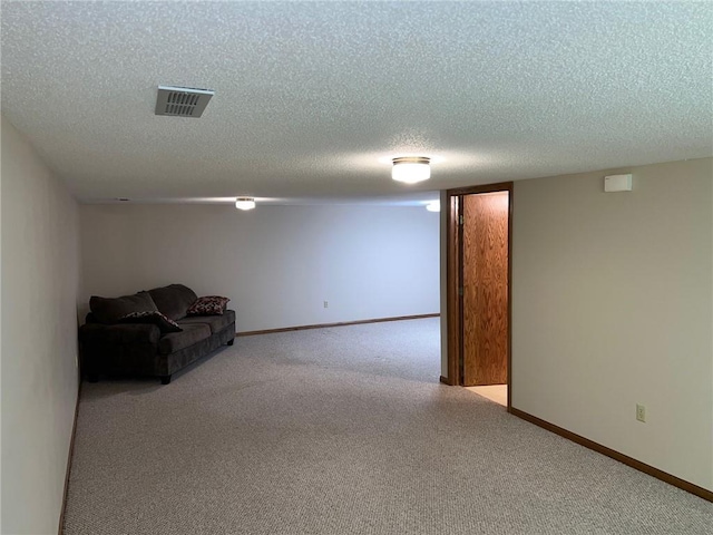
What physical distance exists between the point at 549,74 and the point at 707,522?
106 inches

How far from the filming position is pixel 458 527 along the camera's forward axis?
2.74m

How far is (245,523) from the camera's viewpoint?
2.81 metres

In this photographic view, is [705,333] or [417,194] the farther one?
[417,194]

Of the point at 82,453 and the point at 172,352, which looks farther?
the point at 172,352

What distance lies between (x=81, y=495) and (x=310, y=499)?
1364mm

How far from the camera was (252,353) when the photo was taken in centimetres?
665

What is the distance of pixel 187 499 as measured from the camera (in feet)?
10.0

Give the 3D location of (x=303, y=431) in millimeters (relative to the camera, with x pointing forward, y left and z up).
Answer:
(4070, 412, -1278)

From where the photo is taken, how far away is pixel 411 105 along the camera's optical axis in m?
1.70

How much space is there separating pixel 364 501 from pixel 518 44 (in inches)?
104

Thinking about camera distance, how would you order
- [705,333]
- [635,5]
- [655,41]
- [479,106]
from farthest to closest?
[705,333]
[479,106]
[655,41]
[635,5]

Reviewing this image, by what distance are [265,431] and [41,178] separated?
7.84 ft

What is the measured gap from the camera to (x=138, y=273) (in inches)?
281

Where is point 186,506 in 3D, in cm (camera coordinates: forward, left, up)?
(299, 97, -136)

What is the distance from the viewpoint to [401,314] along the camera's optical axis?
9.02m

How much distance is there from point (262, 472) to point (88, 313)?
3802 millimetres

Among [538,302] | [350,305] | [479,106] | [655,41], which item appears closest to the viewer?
[655,41]

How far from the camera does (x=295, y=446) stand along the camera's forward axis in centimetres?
380

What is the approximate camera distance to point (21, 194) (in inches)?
83.0

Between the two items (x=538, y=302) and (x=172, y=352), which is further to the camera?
(x=172, y=352)

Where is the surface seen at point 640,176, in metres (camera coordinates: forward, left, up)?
(3.32, -1.80, 0.58)

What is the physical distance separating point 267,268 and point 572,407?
511cm
